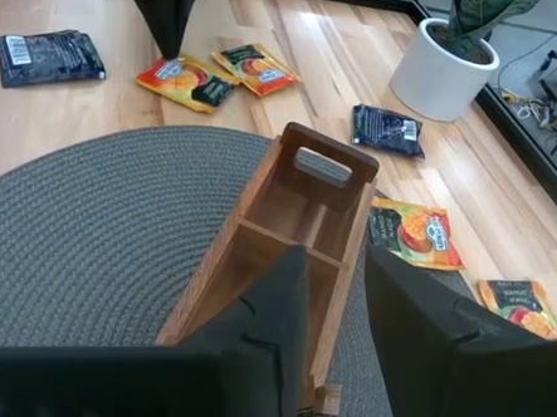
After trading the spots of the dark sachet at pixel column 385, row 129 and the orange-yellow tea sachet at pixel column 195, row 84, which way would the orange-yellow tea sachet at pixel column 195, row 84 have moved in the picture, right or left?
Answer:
right
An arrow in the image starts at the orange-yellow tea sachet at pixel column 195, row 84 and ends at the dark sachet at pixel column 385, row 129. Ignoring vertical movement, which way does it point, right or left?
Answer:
right
